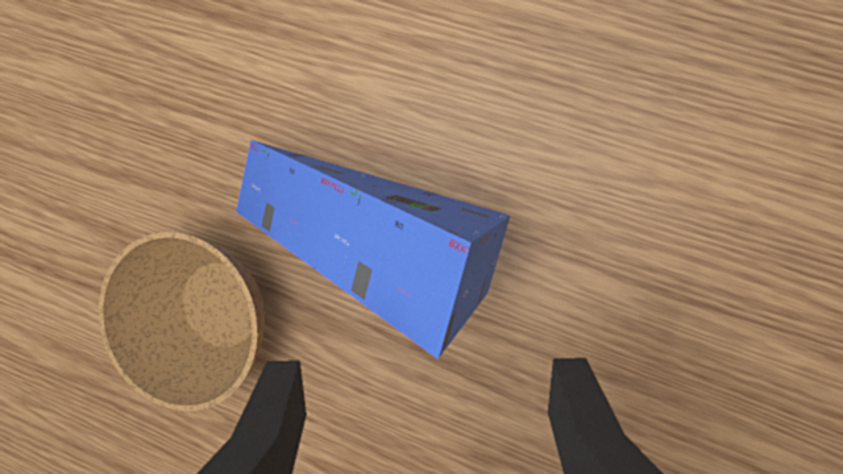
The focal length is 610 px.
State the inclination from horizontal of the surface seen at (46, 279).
0 deg
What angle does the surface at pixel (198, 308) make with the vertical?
90 deg
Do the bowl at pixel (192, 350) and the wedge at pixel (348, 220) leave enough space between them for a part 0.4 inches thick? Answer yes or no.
yes
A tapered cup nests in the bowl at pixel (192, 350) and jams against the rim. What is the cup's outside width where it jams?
3.4 inches
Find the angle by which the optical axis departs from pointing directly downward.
16 deg
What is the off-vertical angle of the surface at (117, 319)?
18 deg
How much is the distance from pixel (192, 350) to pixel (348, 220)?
6.1 inches
